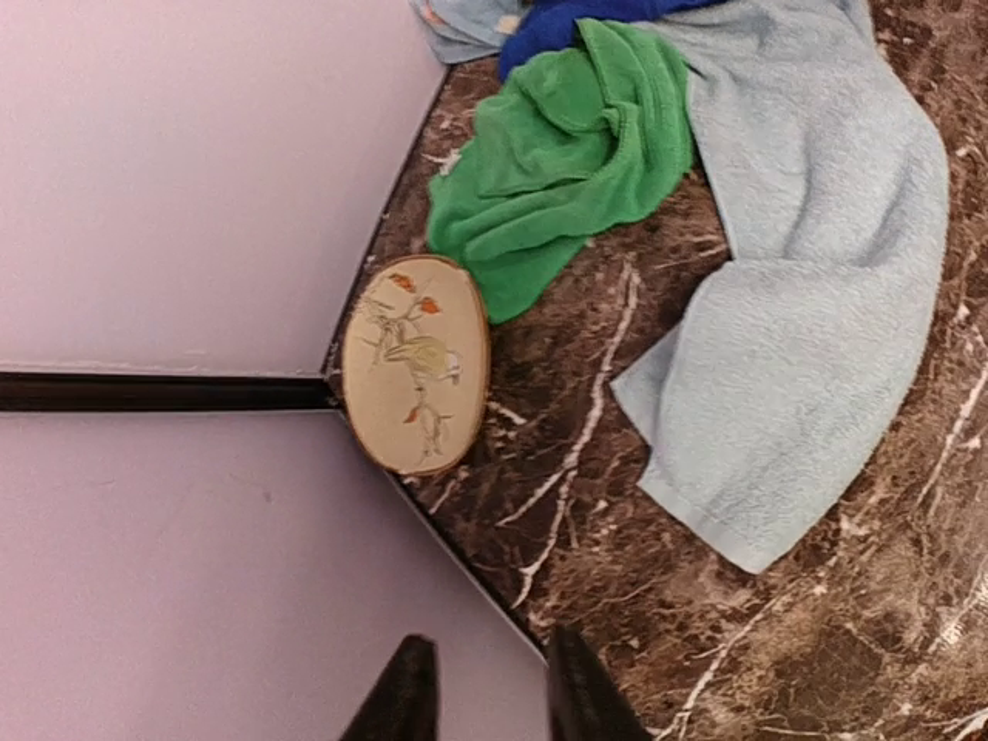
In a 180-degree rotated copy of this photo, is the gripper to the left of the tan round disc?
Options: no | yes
yes
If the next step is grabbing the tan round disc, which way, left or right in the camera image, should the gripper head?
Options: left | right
left
